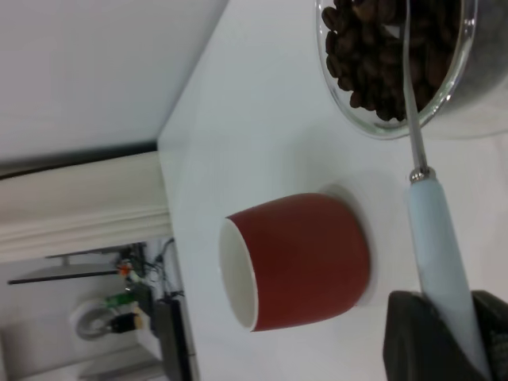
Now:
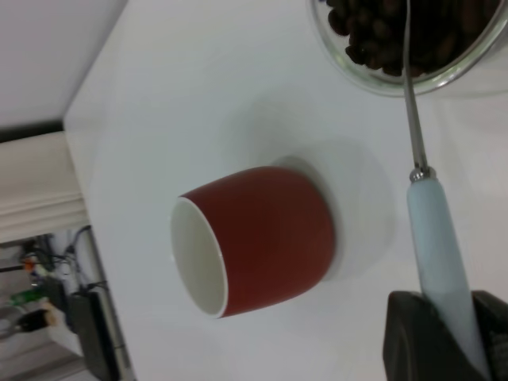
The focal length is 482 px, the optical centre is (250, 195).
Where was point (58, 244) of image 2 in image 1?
[149, 252]
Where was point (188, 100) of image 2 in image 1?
[254, 130]
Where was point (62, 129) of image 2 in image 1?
[156, 149]
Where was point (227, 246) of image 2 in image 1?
[259, 265]
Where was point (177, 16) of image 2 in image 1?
[248, 55]
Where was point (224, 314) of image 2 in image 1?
[256, 328]
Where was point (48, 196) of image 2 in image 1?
[138, 208]
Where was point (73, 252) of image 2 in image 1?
[161, 261]
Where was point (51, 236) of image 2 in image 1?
[145, 244]
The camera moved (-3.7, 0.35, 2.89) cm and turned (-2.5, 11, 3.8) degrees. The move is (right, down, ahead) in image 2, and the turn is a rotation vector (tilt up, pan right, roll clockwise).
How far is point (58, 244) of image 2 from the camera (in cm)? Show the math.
Same point in image 1: (149, 252)
Lens distortion: small
With the camera's turn undone = (149, 252) rotated by (2.5, -11, -3.8) degrees = (51, 244)
Shift in x = 51 - 58 = -7 px, too small to triangulate
Estimated depth ≈ 156.9 cm
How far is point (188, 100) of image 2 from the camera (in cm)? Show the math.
Same point in image 1: (254, 130)
Lens distortion: small
With the camera's turn undone = (254, 130) rotated by (2.5, -11, -3.8) degrees = (155, 110)
Shift in x = 155 - 188 = -33 px
Pixels from centre = 155 - 250 = -95 px
Depth = (focal length * move right - pixels from centre * move ahead) / shift = (482 * (-3.7) - (-95) * 2.89) / (-33) = (-1783.4 - (-274.55)) / (-33) = -1508.85 / (-33) = 45.7 cm
